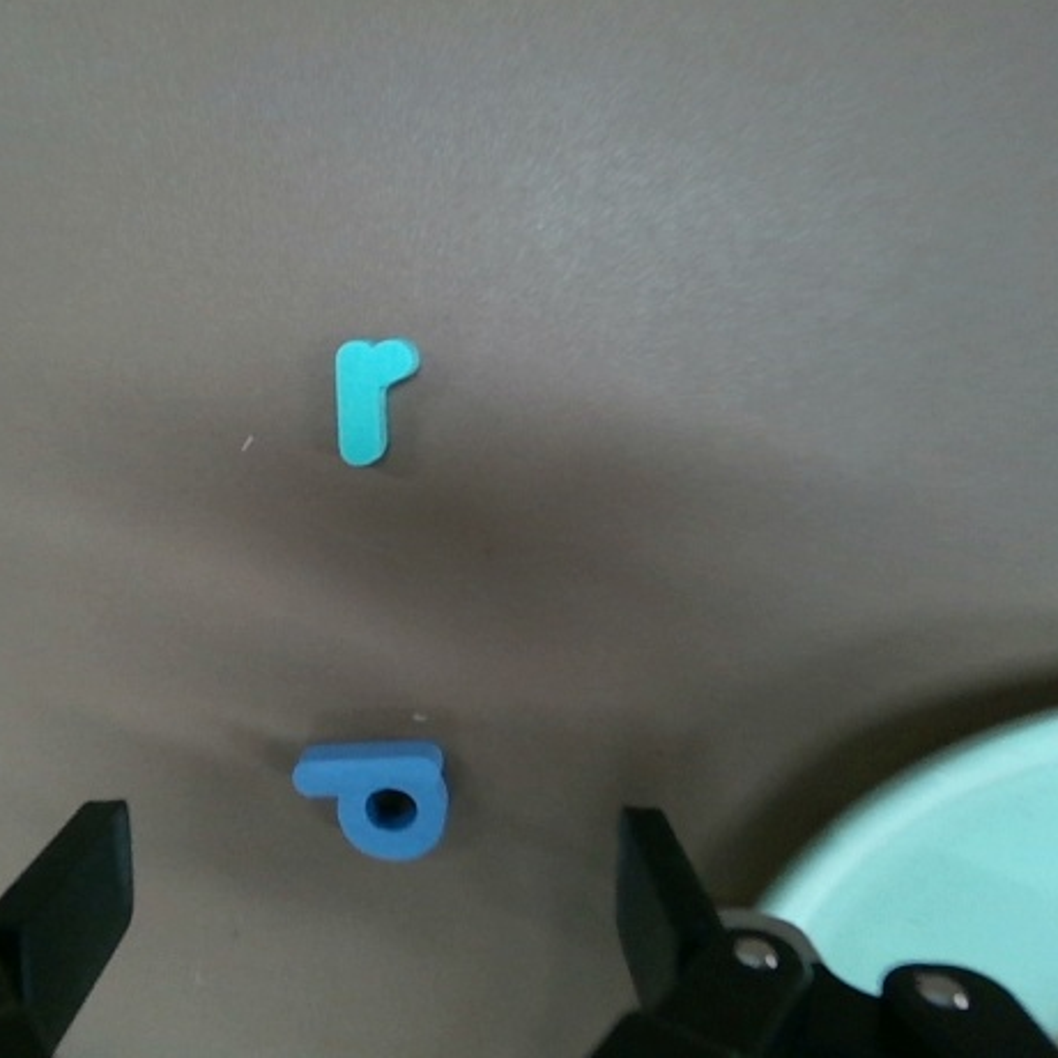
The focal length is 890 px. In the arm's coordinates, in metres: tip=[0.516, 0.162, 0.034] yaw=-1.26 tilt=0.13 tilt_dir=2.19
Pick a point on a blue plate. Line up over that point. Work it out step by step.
Blue plate: pixel (1010, 861)
Going straight down, the gripper lands at: (407, 759)
Error right in the image: about 0.128 m
Error up in the image: about -0.019 m
Image right, in the arm's axes = (cos(yaw), sin(yaw)) = (cos(-1.26), sin(-1.26)) = (0.306, -0.952)
Image up, in the arm's axes = (-sin(yaw), cos(yaw)) = (0.952, 0.306)
Move = error right * image right + error up * image up = 0.128 * (0.306, -0.952) + (-0.019) * (0.952, 0.306) = (0.021, -0.128) m
New position = tip + move = (0.516, 0.162) + (0.021, -0.128) = (0.537, 0.034) m
Distance to move = sqrt(0.021^2 + (-0.128)^2) = 0.130 m
Lined up already (within 0.02 m)? 0.130 >= 0.02, so no
